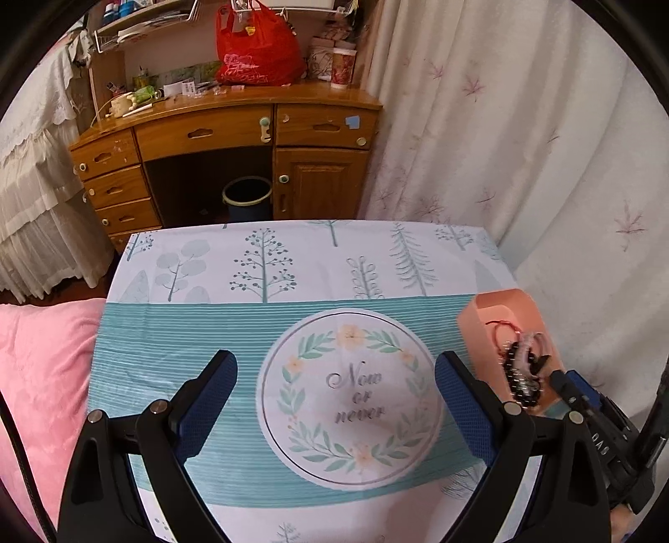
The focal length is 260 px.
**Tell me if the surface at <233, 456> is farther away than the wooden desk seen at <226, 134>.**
Nope

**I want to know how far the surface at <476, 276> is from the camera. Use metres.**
0.373 metres

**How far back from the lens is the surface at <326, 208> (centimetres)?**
101.0 centimetres

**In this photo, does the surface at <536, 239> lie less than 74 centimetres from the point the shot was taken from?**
Yep

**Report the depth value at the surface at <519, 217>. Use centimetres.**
40.5 centimetres

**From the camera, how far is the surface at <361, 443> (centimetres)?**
21.9 centimetres

